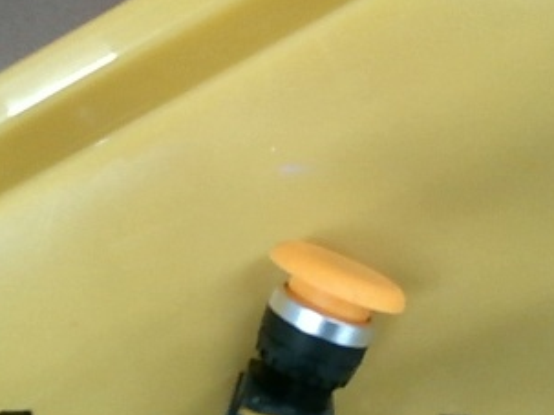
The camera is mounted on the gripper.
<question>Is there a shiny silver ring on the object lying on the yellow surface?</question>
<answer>Yes, there is a silver ring around it.</answer>
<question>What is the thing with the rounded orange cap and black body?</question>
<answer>A mushroom-head push button</answer>
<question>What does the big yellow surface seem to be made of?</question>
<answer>Smooth, shiny plastic</answer>
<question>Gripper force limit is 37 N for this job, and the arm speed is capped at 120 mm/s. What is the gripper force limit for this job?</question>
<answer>37 N</answer>
<question>does the surface at <266, 139> exceed 30 cm in distance from the camera
Write 1 for yes and 0 for no.</question>
<answer>0</answer>
